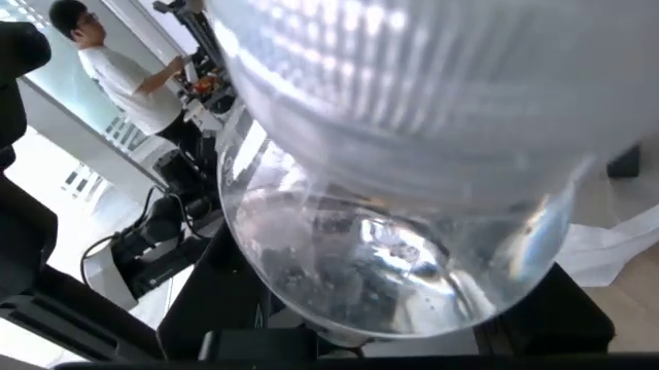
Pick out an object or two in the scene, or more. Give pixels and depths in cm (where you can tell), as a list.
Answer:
- pale wood tabletop (635,328): 36.9 cm
- crumpled white bag (618,245)

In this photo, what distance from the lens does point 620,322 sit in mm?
378

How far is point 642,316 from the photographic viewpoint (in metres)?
0.372
